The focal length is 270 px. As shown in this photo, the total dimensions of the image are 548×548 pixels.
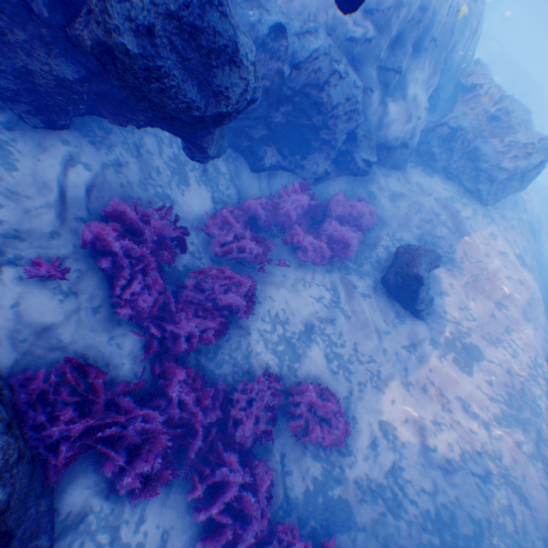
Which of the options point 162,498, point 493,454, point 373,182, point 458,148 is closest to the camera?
point 162,498

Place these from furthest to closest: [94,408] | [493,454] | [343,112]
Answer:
[343,112] → [493,454] → [94,408]

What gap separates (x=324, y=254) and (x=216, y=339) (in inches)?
162

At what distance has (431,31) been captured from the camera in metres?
9.51

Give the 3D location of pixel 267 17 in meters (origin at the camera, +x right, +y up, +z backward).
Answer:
(-0.15, 6.08, -6.50)

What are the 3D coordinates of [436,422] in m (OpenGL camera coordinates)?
(3.90, -3.57, -6.59)

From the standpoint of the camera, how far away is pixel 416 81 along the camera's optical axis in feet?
32.7

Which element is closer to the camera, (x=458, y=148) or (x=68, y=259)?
(x=68, y=259)

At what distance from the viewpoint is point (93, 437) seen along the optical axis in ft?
11.7

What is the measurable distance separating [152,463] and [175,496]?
3.86 feet

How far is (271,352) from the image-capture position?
6.56 metres

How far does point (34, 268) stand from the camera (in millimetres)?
3758

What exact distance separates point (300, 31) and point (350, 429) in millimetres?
9578

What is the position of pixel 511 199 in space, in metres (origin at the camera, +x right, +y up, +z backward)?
(11.71, 3.69, -13.50)

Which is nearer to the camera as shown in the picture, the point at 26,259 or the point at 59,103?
the point at 26,259

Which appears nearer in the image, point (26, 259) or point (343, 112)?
point (26, 259)

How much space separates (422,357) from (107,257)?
25.6 feet

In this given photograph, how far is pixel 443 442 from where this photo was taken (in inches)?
252

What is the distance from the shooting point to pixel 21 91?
418 cm

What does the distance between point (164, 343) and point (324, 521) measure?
183 inches

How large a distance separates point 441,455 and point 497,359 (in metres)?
3.44

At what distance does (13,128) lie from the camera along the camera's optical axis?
4590 millimetres

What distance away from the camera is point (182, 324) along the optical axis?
16.6 ft
